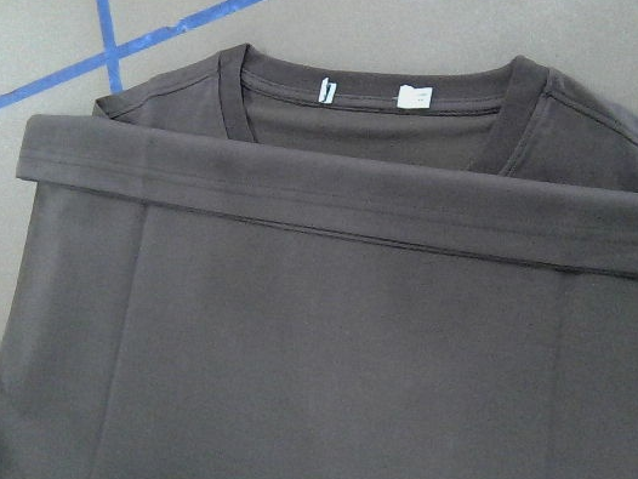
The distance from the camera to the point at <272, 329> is 338 mm.
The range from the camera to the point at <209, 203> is 360 mm.
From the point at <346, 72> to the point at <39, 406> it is 302 mm.
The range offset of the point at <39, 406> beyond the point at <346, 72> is 58 mm.
